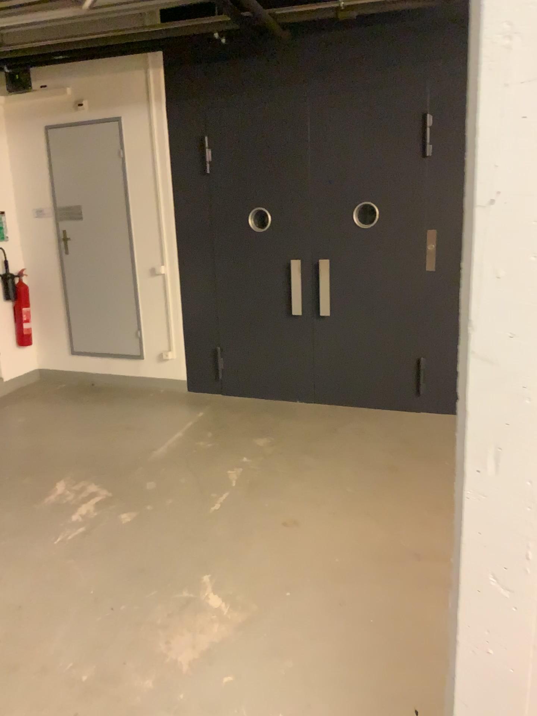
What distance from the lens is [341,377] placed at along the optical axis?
16.2 feet

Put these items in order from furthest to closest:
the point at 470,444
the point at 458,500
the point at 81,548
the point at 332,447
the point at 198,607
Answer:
the point at 332,447 → the point at 81,548 → the point at 198,607 → the point at 458,500 → the point at 470,444

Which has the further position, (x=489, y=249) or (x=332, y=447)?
(x=332, y=447)

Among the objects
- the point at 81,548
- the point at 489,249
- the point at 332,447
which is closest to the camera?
the point at 489,249

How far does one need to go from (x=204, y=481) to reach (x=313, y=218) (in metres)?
2.26

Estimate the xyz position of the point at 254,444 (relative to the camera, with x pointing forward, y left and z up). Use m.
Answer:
(4.22, 0.09, -0.67)

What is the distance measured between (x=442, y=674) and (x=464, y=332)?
1.79m

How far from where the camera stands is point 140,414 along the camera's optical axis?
4926 mm

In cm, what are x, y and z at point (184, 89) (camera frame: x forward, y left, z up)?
(494, 68, 215)

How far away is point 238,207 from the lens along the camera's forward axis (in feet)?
16.3

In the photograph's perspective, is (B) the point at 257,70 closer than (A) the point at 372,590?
No

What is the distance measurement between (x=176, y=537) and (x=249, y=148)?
3.15m

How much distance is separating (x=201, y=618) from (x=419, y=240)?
315cm

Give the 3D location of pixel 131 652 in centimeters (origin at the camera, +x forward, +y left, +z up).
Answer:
(220, 50, -111)

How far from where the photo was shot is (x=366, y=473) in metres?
3.69

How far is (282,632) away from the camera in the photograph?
7.47 ft

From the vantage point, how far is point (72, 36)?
4.26 metres

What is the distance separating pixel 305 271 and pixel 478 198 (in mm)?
4206

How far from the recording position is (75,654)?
220cm

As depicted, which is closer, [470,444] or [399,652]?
[470,444]

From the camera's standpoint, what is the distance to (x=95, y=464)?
3.94m

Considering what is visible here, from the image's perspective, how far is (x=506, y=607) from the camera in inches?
29.6

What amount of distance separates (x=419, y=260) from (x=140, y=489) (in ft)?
8.55
